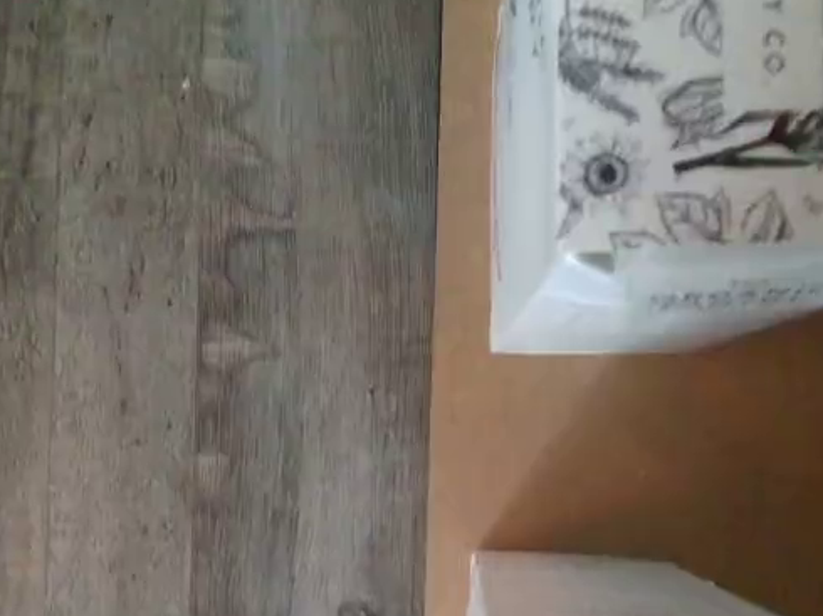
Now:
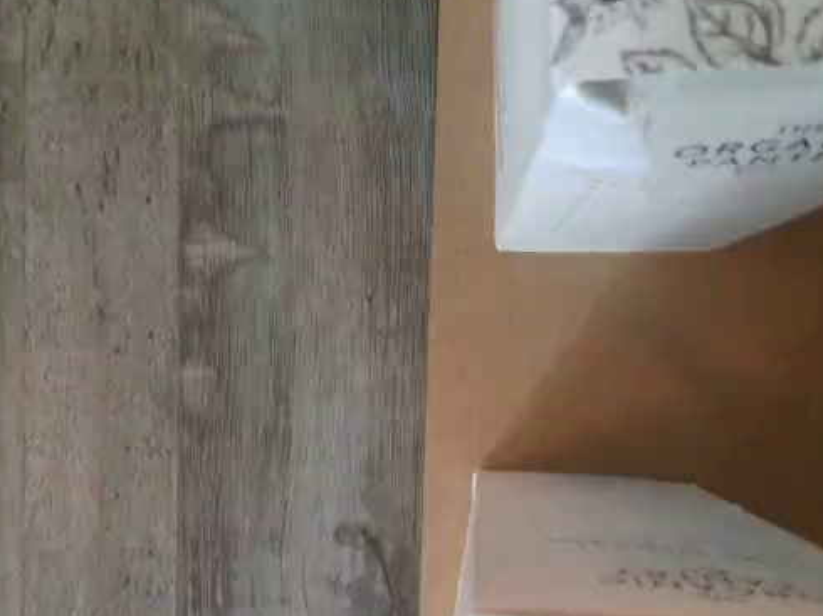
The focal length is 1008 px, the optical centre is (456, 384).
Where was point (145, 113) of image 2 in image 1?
[168, 224]
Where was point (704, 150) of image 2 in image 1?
[673, 297]
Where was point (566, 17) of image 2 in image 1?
[566, 205]
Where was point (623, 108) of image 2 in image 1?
[610, 270]
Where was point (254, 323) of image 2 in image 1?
[265, 414]
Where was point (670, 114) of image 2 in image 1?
[648, 275]
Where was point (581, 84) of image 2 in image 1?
[578, 254]
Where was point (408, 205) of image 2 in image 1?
[407, 306]
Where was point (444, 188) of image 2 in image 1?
[444, 296]
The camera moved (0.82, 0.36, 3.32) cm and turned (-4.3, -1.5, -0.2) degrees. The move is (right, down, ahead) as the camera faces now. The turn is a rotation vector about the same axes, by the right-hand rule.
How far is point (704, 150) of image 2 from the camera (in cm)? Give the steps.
Match in image 1: (673, 297)
Lens distortion: small
Without the rotation = (673, 297) rotated by (4.3, 1.5, 0.2) degrees = (703, 220)
Parallax in y = 220 - 150 = 70 px
Pixels from centre = 220 - 384 = -164 px
Depth = (focal length * move down - pixels from centre * move ahead) / parallax = (1008 * 0.36 - (-164) * 3.32) / 70 = (362.88 - (-544.48)) / 70 = 907.36 / 70 = 13.0 cm
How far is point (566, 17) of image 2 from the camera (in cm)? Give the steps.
Match in image 1: (566, 205)
Lens distortion: small
Without the rotation = (566, 205) rotated by (4.3, 1.5, 0.2) degrees = (596, 125)
Parallax in y = 125 - 17 = 108 px
Pixels from centre = 125 - 384 = -259 px
Depth = (focal length * move down - pixels from centre * move ahead) / parallax = (1008 * 0.36 - (-259) * 3.32) / 108 = (362.88 - (-859.88)) / 108 = 1222.76 / 108 = 11.3 cm
